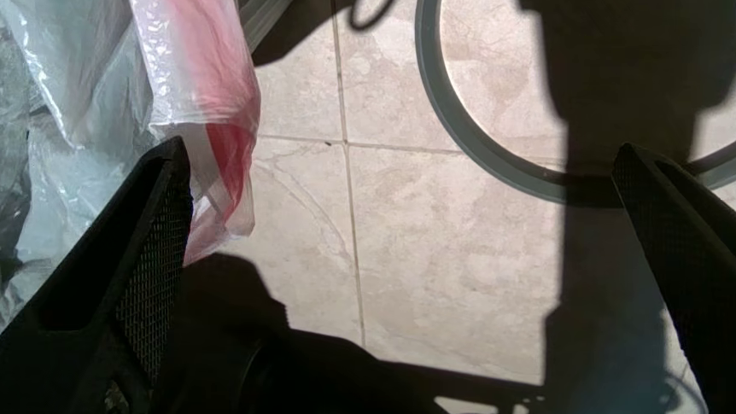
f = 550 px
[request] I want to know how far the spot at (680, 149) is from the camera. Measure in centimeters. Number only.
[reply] 38.2
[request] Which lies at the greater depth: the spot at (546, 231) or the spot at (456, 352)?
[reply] spot at (456, 352)
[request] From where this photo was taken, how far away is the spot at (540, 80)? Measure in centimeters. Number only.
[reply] 37.6
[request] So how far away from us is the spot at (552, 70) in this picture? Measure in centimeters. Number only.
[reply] 36.9
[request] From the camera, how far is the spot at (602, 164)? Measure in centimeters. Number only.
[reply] 40.4
